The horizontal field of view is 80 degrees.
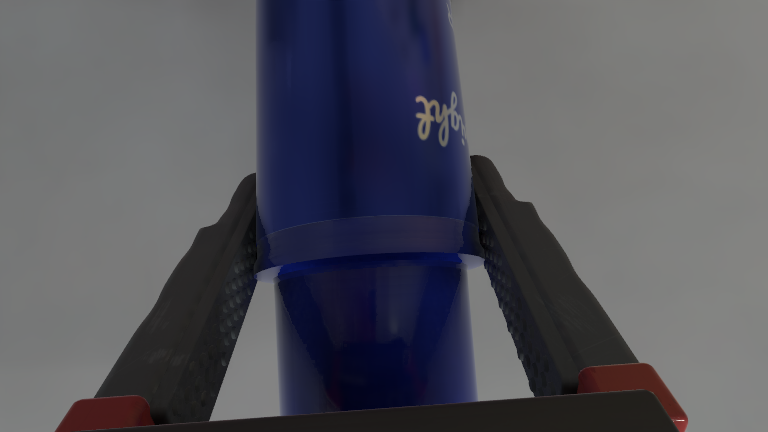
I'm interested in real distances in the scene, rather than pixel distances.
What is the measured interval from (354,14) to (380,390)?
9.5 cm

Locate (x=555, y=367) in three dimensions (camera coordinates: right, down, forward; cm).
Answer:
(3.0, 2.6, 7.9)

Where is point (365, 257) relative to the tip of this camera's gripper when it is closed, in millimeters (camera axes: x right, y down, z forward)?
(2, 21, -61)

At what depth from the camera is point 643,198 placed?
0.344m

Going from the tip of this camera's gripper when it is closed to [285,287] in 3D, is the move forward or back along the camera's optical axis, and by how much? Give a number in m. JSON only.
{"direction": "back", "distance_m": 0.049}

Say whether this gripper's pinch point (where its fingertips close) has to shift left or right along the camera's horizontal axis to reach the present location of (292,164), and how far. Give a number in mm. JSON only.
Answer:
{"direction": "left", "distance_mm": 17}

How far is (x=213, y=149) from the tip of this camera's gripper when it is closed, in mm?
238

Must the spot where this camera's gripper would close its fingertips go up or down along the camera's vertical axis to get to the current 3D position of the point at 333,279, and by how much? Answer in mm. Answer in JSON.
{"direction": "down", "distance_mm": 27}

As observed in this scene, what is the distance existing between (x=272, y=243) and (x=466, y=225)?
0.051 metres

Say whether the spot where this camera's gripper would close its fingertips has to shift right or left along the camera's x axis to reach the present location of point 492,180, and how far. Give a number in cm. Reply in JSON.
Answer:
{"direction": "right", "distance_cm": 4.0}

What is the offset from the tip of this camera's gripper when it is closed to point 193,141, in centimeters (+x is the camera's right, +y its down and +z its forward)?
(-14.6, -4.8, 19.7)

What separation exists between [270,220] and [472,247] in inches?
2.09

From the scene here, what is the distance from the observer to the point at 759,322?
32.2cm

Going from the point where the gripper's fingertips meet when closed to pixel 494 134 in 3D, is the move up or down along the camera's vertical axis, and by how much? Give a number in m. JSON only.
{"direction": "up", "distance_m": 0.053}

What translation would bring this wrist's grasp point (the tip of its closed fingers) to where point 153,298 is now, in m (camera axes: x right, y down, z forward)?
(-0.165, 0.073, 0.171)

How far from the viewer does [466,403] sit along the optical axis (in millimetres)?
62

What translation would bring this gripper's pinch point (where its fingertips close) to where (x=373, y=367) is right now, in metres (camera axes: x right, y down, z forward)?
(0.003, 0.046, -0.063)

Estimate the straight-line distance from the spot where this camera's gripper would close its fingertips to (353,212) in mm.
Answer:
61

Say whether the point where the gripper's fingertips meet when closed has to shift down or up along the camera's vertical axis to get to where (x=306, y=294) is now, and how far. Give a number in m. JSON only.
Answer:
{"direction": "down", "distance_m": 0.031}

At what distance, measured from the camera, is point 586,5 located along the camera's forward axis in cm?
38.1
